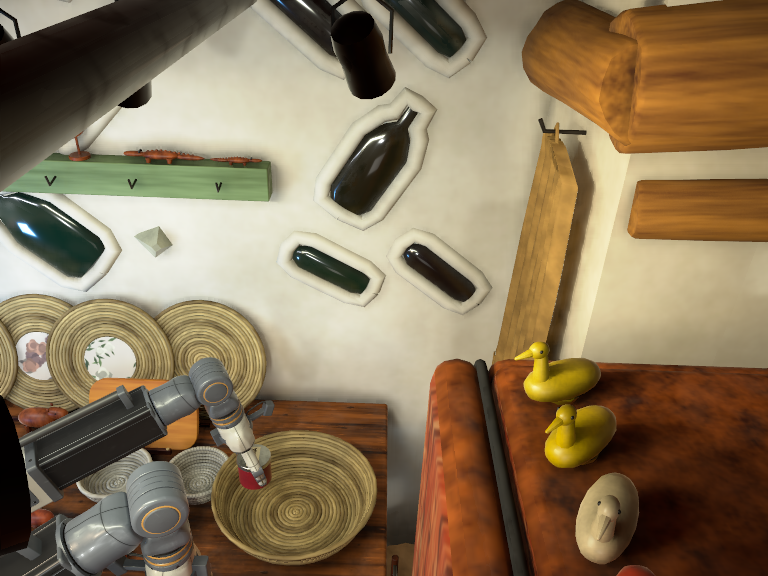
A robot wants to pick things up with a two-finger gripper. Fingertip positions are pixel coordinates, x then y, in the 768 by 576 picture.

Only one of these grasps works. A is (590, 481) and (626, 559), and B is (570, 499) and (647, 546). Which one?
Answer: B

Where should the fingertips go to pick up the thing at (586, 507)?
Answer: [[569, 499], [647, 537]]

